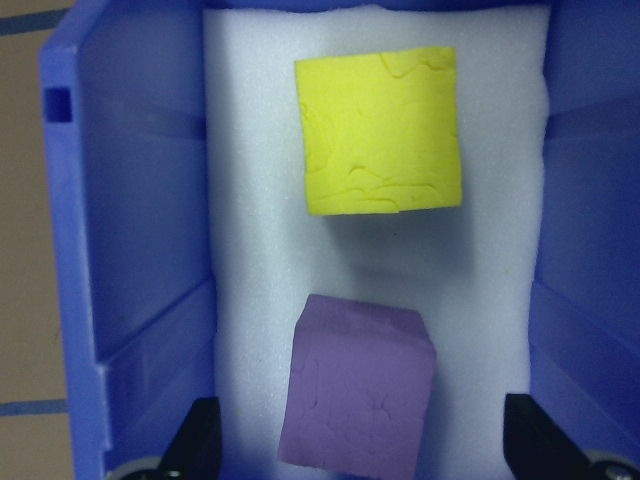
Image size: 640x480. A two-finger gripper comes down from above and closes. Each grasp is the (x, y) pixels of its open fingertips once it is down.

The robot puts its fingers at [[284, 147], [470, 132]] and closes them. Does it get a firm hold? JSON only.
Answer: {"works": true}

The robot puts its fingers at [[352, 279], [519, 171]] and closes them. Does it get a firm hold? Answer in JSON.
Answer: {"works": false, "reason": "slips"}

